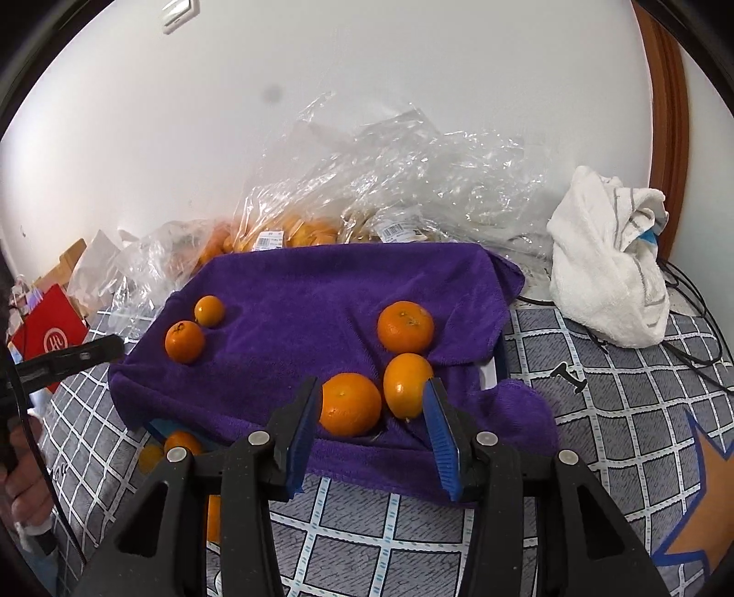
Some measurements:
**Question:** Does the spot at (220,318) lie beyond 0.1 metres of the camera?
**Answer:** Yes

